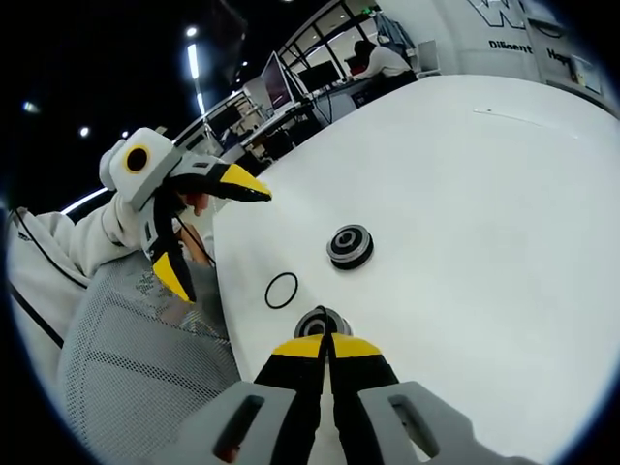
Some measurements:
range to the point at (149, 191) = 155 mm
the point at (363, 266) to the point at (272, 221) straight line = 196 mm
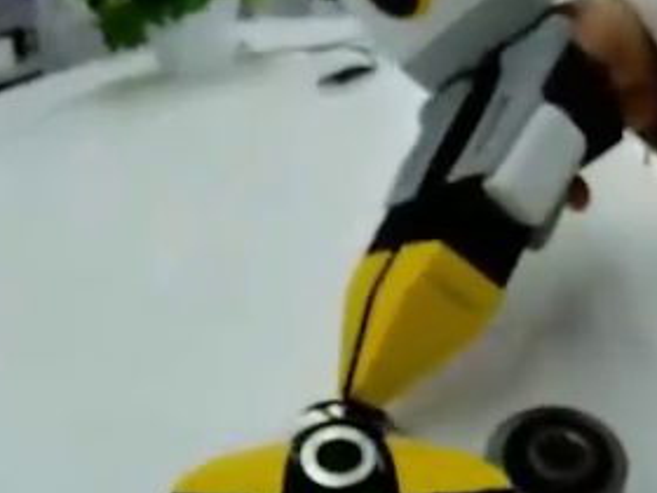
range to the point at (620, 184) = 306 mm
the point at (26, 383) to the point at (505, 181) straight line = 193 mm
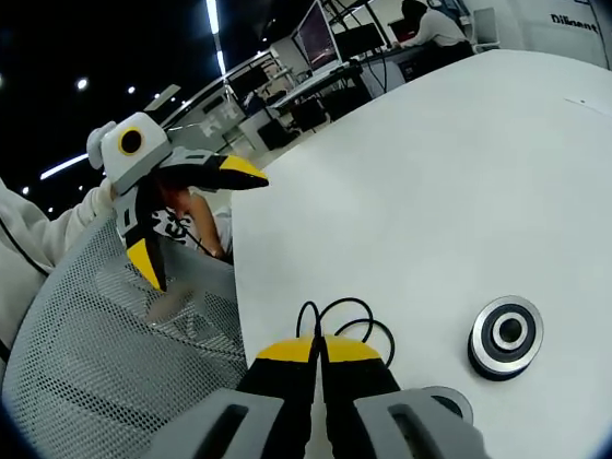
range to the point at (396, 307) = 137 mm
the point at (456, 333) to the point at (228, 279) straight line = 256 mm
